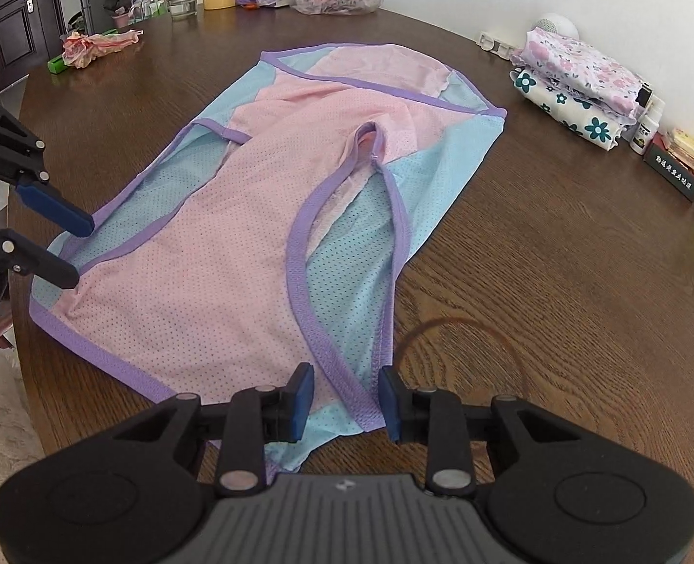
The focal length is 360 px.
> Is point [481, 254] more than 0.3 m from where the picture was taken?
No.
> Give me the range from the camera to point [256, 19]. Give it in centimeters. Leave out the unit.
56.4
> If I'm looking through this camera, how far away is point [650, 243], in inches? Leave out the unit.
10.4
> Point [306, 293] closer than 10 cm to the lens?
No.
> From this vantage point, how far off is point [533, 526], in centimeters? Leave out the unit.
3.9
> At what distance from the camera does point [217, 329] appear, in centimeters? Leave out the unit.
17.9
